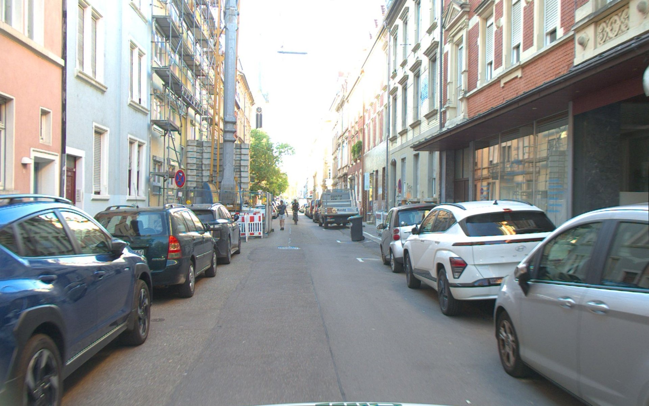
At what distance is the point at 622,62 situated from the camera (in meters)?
8.13

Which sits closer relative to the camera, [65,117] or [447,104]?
[65,117]

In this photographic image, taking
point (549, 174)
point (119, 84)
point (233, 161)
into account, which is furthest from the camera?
point (233, 161)

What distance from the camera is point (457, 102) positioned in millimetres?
20306

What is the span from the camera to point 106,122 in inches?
695

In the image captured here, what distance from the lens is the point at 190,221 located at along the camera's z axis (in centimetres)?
961

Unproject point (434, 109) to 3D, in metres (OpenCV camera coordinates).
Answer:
(4.32, -3.55, 22.56)

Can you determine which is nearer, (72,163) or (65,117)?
(65,117)

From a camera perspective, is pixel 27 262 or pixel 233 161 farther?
pixel 233 161

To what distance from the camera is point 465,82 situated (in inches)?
736

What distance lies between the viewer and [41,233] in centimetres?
393

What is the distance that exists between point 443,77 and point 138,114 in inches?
469

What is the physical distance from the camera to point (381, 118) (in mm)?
37525

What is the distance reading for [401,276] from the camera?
479 inches

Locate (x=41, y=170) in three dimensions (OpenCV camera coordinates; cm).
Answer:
(-735, -71, 1393)

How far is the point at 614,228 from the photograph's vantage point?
3.72 meters

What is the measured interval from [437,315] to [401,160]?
22.5 meters

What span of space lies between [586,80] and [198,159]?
71.4ft

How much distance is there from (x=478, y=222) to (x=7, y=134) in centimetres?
1012

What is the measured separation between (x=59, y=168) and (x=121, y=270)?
10.3 m

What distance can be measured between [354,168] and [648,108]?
4122 cm

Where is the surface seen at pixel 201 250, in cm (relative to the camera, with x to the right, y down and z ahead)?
(-233, 88, 993)

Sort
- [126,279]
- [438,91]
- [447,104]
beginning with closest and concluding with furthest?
[126,279]
[447,104]
[438,91]
